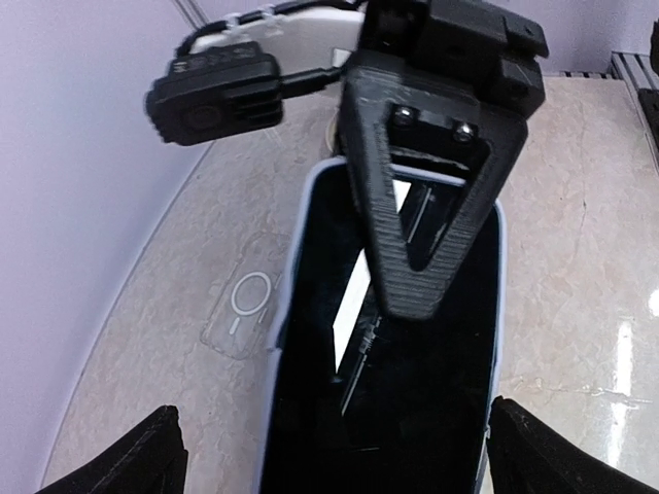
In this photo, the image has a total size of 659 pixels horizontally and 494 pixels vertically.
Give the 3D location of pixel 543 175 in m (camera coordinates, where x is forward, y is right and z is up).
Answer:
(0.339, 0.227, 0.077)

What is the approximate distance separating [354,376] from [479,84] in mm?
104

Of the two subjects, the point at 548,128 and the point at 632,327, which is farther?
the point at 548,128

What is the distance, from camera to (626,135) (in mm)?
317

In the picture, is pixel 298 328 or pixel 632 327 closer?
pixel 298 328

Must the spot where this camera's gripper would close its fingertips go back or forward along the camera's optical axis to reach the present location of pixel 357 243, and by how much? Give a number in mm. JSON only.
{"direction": "forward", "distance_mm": 22}

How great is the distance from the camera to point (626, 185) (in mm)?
288

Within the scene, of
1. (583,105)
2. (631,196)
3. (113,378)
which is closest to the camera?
(631,196)

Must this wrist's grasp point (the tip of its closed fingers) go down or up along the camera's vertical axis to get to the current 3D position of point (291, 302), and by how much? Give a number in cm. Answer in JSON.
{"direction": "up", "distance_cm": 3.4}

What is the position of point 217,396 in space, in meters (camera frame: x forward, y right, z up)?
(0.344, -0.117, -0.154)

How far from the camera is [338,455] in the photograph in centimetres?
9.7

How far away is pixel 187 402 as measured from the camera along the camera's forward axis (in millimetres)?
354

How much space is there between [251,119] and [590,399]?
29.4 cm

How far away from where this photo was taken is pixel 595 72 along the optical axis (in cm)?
42.5

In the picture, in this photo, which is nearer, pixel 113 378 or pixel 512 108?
pixel 512 108

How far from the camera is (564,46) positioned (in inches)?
16.83

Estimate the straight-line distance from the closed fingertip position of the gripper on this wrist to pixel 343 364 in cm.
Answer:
1.9

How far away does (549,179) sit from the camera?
0.33 m

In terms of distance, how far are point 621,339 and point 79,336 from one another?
695mm

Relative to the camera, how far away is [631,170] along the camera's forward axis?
293mm

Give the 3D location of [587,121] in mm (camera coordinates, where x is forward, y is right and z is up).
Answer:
(351, 315, 155)

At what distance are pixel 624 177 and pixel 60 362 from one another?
2.622ft

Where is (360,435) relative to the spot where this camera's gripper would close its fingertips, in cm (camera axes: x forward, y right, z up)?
(0.5, 0.8, -0.6)

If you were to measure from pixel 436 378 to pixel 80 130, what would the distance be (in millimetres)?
597

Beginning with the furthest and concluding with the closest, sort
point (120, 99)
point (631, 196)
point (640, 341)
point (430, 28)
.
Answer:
point (120, 99) → point (631, 196) → point (640, 341) → point (430, 28)

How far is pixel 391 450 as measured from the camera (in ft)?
0.32

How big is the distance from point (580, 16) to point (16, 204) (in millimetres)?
869
